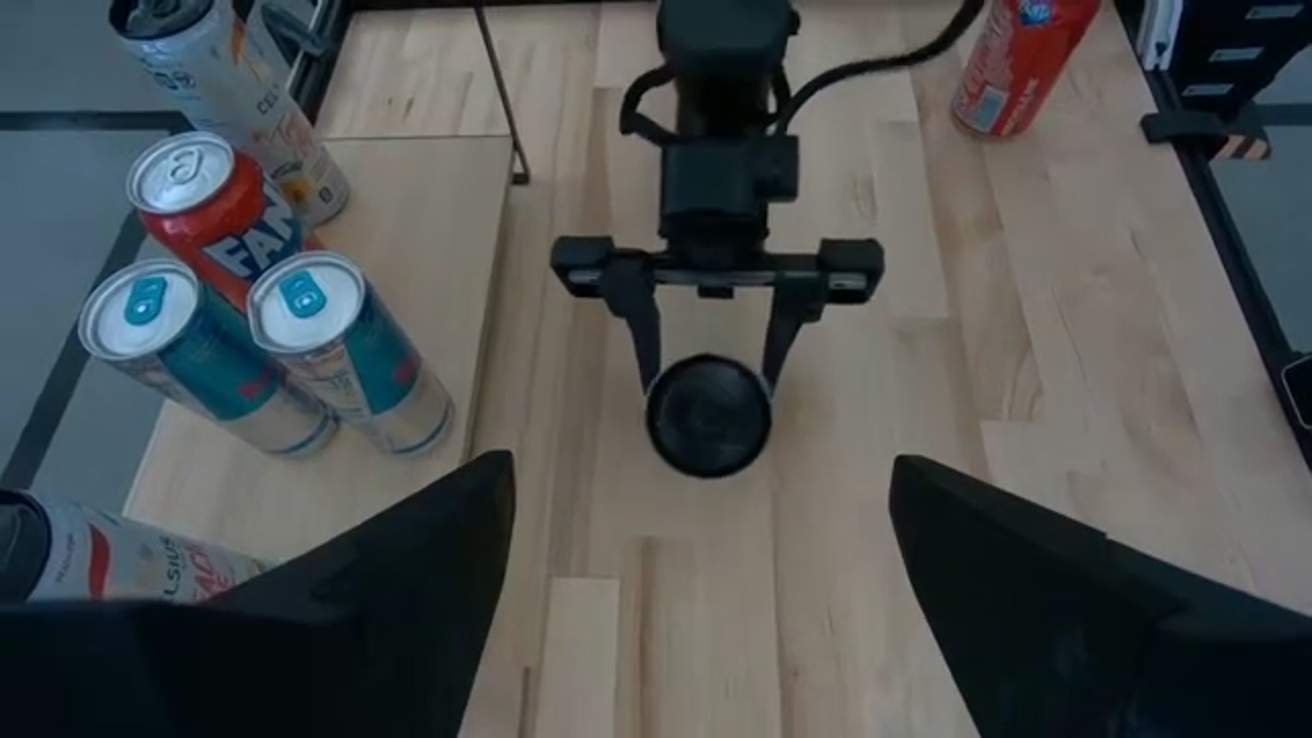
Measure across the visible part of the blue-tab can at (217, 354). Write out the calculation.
Actual size ≈ 13.5 cm
Edge pixels: (99, 288), (336, 422)
Size in the image = √((336 - 99)² + (422 - 288)²) = 272 px
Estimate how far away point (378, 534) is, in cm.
7.3
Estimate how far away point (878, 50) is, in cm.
59.7
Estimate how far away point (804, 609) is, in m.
0.391
